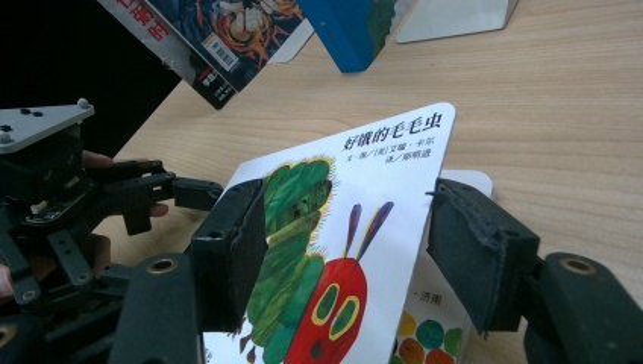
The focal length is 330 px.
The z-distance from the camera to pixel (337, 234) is 11.8 centimeters.
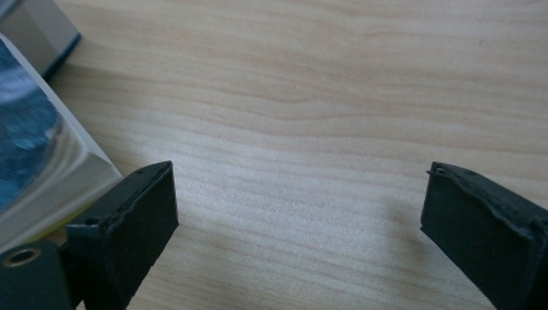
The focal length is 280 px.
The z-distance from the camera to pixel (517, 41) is 13.8 centimeters.
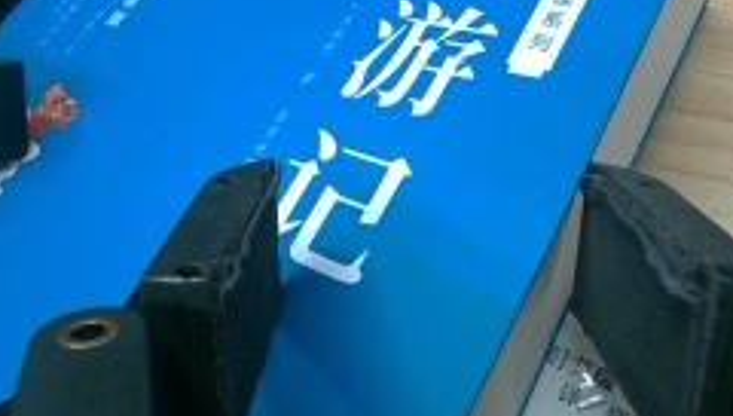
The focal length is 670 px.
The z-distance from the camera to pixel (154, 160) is 12.4 centimeters.
